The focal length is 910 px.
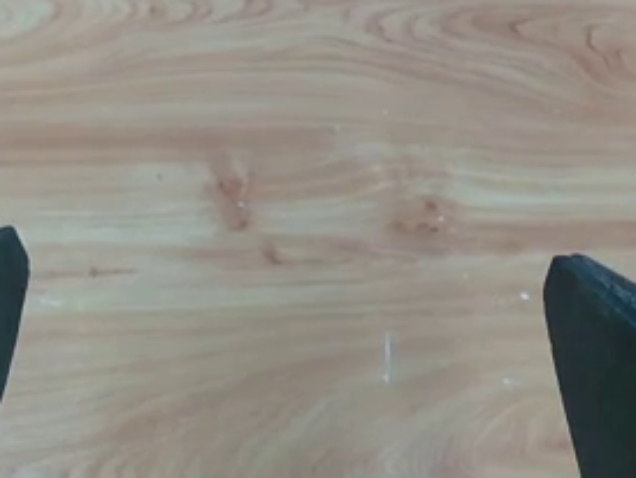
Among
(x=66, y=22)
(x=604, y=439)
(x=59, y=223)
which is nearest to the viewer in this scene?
(x=604, y=439)

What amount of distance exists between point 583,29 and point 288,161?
17.5 cm

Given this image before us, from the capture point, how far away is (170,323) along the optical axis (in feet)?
1.262

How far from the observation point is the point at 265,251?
0.401m

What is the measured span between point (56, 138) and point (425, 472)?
0.214 m

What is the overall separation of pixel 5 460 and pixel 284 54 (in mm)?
216

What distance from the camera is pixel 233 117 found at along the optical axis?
415 millimetres

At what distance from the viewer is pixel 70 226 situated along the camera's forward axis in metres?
0.387

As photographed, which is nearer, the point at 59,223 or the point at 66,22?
the point at 59,223

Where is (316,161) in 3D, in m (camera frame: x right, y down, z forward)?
(-0.001, -0.036, 0.417)

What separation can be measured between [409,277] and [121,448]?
0.470 ft

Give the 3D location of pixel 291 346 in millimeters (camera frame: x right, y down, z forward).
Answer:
(-12, 45, 392)

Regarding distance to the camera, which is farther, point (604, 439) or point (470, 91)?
point (470, 91)

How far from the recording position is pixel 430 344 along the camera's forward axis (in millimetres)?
405

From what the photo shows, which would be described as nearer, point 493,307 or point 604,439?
point 604,439

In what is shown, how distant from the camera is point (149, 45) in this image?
1.364 feet

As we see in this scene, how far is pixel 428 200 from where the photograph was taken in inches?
16.64

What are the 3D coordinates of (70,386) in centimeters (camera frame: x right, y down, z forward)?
(-10.0, 5.9, 37.0)

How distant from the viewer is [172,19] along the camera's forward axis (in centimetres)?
42.2

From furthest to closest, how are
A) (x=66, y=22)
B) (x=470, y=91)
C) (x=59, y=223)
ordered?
(x=470, y=91)
(x=66, y=22)
(x=59, y=223)

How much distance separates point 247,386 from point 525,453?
0.403ft

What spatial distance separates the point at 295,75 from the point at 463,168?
90mm

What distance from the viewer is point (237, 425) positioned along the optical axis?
1.244ft
